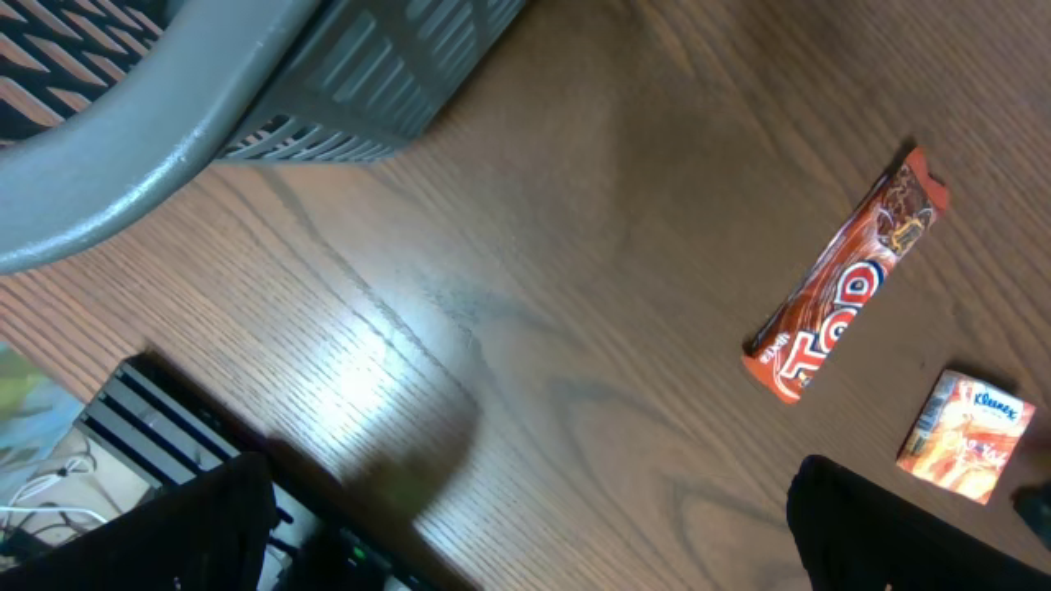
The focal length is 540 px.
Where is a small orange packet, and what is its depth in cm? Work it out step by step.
Position in the image: (972, 424)
Endpoints: (940, 486), (990, 386)
Size in the image = √((990 − 940)² + (486 − 386)²) = 112 px
Physical size ≈ 7.5 cm
Depth = focal length × physical size / size in the image = 540 × 7.5 / 112 = 36.2 cm
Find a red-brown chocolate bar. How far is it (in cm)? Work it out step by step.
Position in the image: (904, 206)
Endpoints: (765, 383), (926, 173)
Size in the image = √((926 − 765)² + (383 − 173)²) = 265 px
Physical size ≈ 17.6 cm
Depth = focal length × physical size / size in the image = 540 × 17.6 / 265 = 35.9 cm
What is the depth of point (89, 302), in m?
0.376
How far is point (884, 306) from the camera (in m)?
0.370
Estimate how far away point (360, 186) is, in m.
0.364
